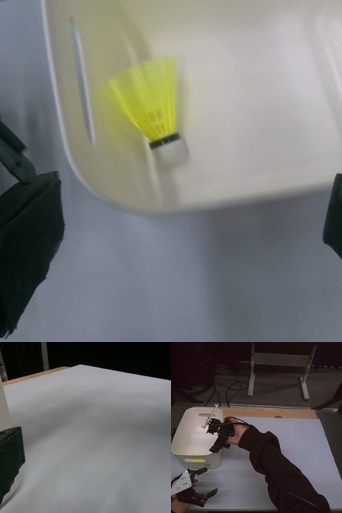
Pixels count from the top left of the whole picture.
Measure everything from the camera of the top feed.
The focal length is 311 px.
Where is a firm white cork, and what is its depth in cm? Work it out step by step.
Pixel: (168, 148)
Endpoints: (159, 159), (186, 145)
Apparent size = √((186 − 159)² + (159 − 145)²) = 30 px
Real size ≈ 2.6 cm
Distance = focal length × real size / apparent size = 311 × 2.6 / 30 = 27.0 cm
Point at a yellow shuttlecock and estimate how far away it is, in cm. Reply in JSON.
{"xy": [154, 100], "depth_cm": 25.4}
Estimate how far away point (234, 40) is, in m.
0.300
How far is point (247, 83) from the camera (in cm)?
29.1
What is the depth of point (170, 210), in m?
0.262
